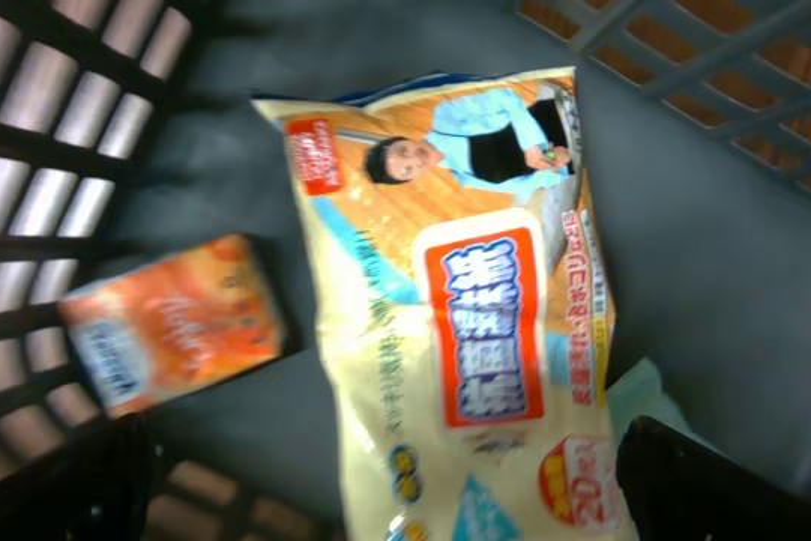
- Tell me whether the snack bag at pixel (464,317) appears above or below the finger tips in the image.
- The snack bag at pixel (464,317) appears above the finger tips in the image.
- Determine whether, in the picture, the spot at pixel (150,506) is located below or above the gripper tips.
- The spot at pixel (150,506) appears below the gripper tips in the picture.
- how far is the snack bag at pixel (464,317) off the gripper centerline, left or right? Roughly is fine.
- About 3 cm to the right, I think.
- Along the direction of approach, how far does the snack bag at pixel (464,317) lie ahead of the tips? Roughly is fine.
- 9 cm or so.
